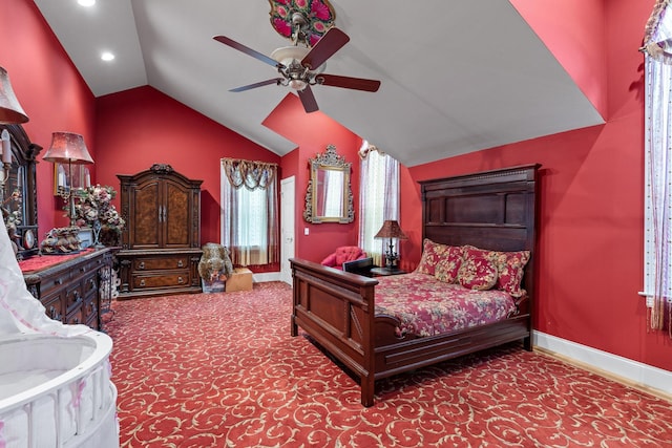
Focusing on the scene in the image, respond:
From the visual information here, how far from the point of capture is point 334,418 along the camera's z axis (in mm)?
2051

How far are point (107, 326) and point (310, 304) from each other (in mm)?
2602

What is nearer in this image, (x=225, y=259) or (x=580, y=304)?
(x=580, y=304)

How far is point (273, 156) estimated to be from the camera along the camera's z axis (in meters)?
6.54

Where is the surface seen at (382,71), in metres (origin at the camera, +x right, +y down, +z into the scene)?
(0.47, -1.53, 3.10)

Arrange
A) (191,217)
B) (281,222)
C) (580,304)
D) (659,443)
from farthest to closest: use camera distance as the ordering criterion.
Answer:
(281,222) → (191,217) → (580,304) → (659,443)

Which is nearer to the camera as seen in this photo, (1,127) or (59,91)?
(1,127)

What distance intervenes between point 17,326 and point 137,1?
3.67m

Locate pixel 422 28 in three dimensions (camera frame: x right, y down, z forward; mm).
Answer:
(702, -1582, 2488)

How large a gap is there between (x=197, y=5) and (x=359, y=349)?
366cm

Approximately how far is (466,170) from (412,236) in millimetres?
1353

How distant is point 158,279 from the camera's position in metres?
5.15

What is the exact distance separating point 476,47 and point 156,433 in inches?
140

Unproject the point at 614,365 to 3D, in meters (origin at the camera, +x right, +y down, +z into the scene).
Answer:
(2.40, 1.22, 2.65)

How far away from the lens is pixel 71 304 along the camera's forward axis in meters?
2.53

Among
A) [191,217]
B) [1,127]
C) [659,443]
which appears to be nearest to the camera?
[659,443]

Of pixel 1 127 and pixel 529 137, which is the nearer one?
pixel 1 127

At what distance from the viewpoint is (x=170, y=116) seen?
5.77m

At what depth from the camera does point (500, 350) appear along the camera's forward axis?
3.16 meters

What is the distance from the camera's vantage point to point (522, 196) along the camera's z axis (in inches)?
127

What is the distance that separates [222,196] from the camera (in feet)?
19.7

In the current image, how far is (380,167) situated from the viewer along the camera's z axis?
5473mm

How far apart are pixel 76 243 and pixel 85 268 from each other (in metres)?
0.27
